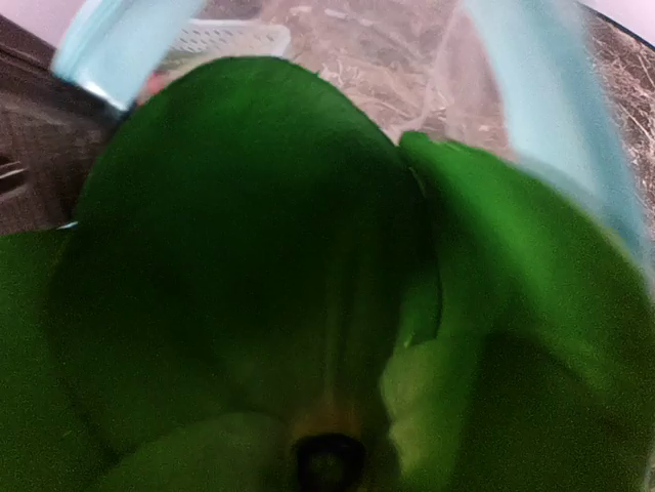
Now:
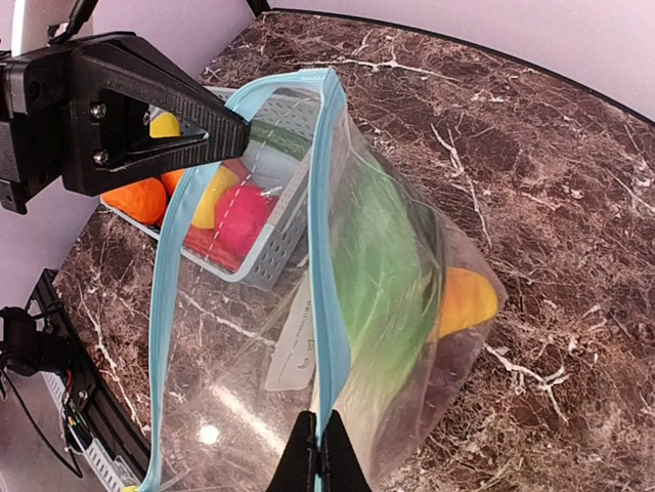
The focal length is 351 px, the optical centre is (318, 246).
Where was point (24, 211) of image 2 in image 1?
moved
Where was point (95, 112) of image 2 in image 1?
moved
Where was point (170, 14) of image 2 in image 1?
out of view
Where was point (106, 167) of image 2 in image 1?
moved
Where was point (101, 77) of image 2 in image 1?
moved
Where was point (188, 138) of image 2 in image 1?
moved
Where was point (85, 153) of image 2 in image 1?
moved
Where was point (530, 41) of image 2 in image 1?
out of view
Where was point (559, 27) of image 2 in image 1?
out of view
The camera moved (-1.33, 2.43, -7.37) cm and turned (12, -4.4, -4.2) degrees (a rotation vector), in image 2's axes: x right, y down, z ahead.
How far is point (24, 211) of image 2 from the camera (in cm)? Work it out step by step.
In image 1: it moved, so can't triangulate
Estimated depth ≈ 11.3 cm
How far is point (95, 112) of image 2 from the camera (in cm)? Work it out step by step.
In image 1: it moved, so can't triangulate
Estimated depth ≈ 11.3 cm
